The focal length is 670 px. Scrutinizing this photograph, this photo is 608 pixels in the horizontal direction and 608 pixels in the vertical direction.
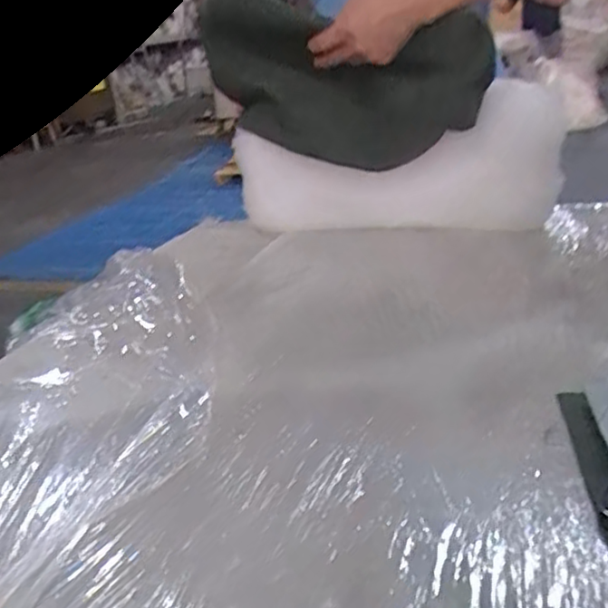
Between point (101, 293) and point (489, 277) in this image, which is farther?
point (101, 293)

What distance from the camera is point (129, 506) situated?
1.663 ft

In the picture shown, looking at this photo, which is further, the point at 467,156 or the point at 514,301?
the point at 467,156

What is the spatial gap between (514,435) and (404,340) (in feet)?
0.64

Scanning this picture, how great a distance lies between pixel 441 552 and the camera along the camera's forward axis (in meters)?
0.42

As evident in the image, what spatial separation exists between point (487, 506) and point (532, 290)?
1.213 feet

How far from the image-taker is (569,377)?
0.58 meters

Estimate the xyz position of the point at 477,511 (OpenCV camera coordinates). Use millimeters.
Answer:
(118, 141, 456)

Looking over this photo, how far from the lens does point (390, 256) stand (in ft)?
3.10

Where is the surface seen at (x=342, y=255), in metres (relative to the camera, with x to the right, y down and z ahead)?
(0.054, -0.068, 0.952)

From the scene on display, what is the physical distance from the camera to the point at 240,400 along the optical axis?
628mm

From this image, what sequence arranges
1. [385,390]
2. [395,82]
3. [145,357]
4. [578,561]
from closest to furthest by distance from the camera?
[578,561] → [385,390] → [145,357] → [395,82]

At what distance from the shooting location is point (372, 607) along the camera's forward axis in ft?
1.26

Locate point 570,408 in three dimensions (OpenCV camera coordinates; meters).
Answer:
(0.213, 0.084, 0.539)

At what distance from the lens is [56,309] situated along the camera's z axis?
0.85 metres

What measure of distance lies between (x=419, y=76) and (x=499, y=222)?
8.91 inches

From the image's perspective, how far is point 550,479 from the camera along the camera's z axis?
0.48 meters

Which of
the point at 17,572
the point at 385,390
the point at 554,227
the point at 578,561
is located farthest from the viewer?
the point at 554,227

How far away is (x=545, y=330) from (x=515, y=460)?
217mm

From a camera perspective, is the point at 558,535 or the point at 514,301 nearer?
the point at 558,535

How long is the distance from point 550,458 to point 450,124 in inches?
23.14

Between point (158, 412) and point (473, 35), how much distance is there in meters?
0.63

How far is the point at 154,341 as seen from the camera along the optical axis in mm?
750
